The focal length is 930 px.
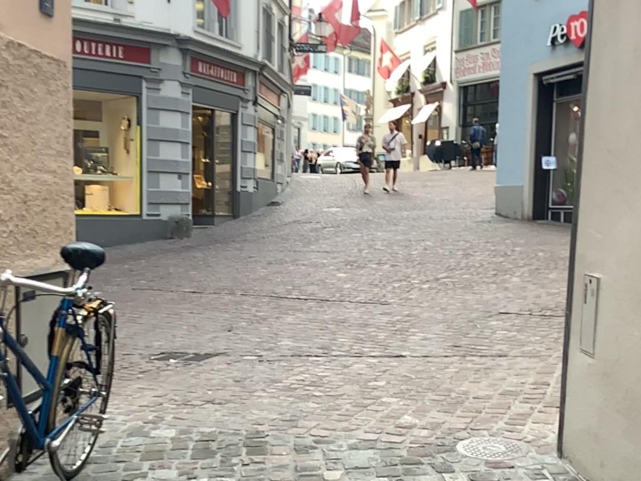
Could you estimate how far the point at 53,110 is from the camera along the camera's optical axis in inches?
168

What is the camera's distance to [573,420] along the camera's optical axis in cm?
353

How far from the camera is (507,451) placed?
3718 millimetres

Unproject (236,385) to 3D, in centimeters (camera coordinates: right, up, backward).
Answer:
(-43, -75, -478)

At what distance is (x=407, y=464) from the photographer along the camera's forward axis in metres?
3.63

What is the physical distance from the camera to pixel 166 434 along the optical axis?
4051 millimetres

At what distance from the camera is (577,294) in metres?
3.54

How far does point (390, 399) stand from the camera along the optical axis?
4513 mm

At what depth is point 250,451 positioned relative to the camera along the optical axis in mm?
3815

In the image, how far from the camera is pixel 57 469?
3.41 metres
